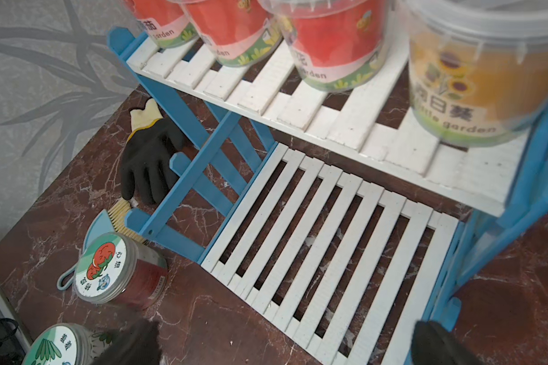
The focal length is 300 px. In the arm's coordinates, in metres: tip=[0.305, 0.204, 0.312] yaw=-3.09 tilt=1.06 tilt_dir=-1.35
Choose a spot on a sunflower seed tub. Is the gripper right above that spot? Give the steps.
Sunflower seed tub: at (516, 28)
Going straight down, the gripper lands at: (363, 360)
Gap right in the image ≈ 0.074 m
Gap up in the image ≈ 0.063 m
Image right, in the arm's axes = (cos(yaw), sin(yaw)) = (cos(-3.09), sin(-3.09)) = (-0.999, -0.052)
Image up, in the arm's axes = (-sin(yaw), cos(yaw)) = (0.052, -0.999)
Move = gap right * image right + gap up * image up = 0.074 * (-0.999, -0.052) + 0.063 * (0.052, -0.999) = (-0.071, -0.067) m
New position = tip + move = (0.305, 0.204) + (-0.071, -0.067) = (0.234, 0.137) m
Distance to move = sqrt((-0.071)^2 + (-0.067)^2) = 0.098 m
Lined up (within 0.02 m)? 0.098 >= 0.02, so no
